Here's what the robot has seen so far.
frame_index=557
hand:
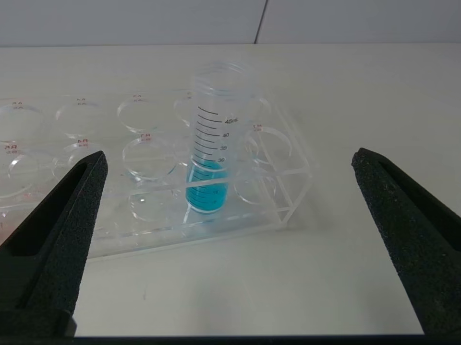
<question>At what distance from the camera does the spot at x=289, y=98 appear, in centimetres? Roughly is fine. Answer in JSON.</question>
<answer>{"result_cm": 36}</answer>
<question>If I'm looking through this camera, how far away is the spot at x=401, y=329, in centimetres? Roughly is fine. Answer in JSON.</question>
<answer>{"result_cm": 23}</answer>
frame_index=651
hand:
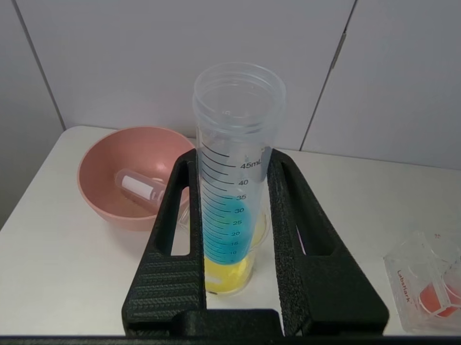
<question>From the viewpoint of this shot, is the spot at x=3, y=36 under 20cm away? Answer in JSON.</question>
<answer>{"result": false}</answer>
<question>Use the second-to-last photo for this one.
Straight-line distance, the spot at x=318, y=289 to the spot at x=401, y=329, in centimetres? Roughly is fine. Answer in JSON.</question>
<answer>{"result_cm": 6}</answer>
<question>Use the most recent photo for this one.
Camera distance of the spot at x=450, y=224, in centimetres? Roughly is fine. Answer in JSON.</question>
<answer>{"result_cm": 45}</answer>
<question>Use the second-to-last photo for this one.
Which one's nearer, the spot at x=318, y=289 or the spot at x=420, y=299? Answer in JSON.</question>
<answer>{"result": "spot at x=420, y=299"}</answer>
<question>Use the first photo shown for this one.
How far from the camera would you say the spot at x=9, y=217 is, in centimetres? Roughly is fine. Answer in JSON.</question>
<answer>{"result_cm": 19}</answer>
